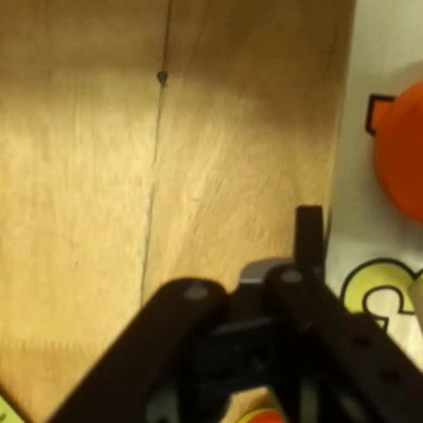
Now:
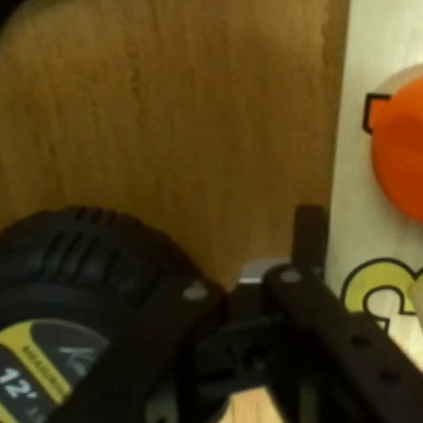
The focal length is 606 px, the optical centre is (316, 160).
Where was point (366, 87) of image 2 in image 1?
moved
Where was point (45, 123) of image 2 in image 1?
out of view
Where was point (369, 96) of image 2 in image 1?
moved
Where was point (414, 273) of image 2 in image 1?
moved
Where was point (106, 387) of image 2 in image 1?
on the gripper
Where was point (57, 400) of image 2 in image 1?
out of view
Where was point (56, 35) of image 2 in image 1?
out of view
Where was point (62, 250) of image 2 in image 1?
out of view
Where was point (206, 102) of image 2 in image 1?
out of view
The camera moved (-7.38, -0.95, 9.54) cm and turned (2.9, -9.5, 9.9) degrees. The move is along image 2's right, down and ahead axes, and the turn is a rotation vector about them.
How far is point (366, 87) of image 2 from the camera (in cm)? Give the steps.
In image 1: it moved, so can't triangulate
Depth by eye ≈ 14.9 cm
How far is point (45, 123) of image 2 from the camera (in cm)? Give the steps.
In image 1: out of view, so can't triangulate
Depth by eye ≈ 15.8 cm
